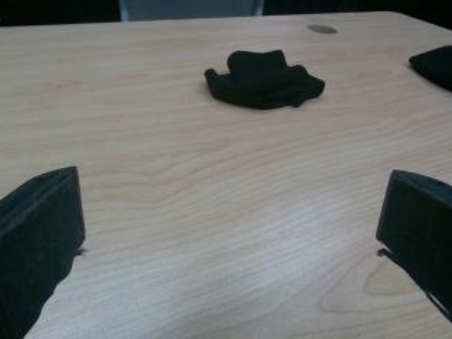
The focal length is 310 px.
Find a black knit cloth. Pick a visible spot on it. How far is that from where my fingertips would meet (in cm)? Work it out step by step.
Where the fingertips would meet: pixel (228, 190), depth: about 11.4 cm
Black knit cloth: pixel (264, 85), depth: about 29.0 cm
Ahead = object depth - fingertip depth = 29.0 - 11.4 = 17.6 cm
Right of the fingertips: about 5.0 cm
Down from the fingertips: about -8.7 cm
Distance = sqrt(ahead^2 + right^2 + down^2) = sqrt(17.6^2 + 5.0^2 + (-8.7)^2) = 20.3 cm
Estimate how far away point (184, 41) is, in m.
0.423
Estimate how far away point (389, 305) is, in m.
0.151
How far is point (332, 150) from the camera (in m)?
0.248
